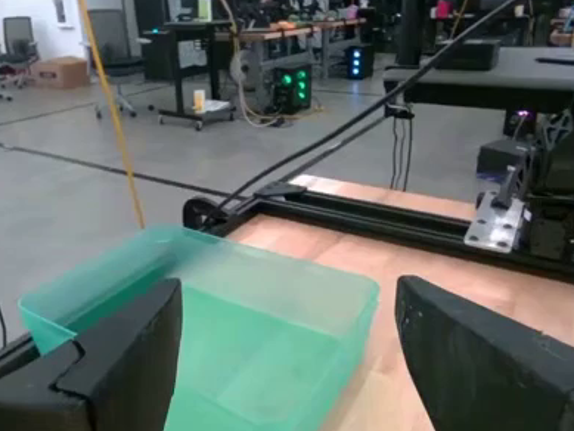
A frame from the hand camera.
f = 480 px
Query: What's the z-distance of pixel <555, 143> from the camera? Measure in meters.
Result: I'd estimate 0.502 meters.
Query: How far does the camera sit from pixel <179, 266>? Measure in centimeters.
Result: Looks like 52.9 centimeters.
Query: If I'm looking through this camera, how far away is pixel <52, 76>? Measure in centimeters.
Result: Looks like 577.1 centimeters.
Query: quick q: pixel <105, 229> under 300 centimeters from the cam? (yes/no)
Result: yes
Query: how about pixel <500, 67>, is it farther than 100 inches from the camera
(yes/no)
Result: no
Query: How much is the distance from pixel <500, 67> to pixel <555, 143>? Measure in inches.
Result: 24.0 inches or so.
